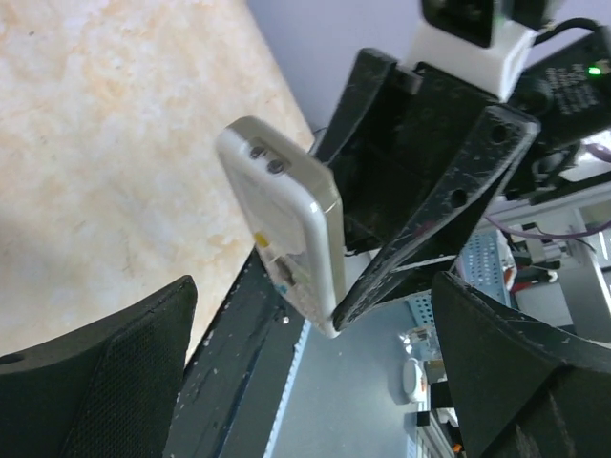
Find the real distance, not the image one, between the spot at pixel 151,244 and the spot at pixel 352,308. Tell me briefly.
Approximately 21.7 cm.

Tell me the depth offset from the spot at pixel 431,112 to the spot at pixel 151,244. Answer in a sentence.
The spot at pixel 151,244 is farther by 13.3 cm.

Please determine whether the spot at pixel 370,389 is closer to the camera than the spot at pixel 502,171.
no

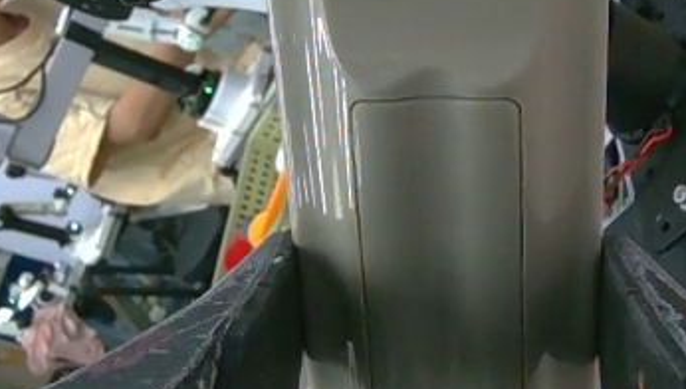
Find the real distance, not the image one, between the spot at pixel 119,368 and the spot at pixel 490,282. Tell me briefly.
Approximately 5.6 cm.

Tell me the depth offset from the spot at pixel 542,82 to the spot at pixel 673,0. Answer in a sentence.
The spot at pixel 673,0 is farther by 36.9 cm.

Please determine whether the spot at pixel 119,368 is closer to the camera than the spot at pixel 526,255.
yes

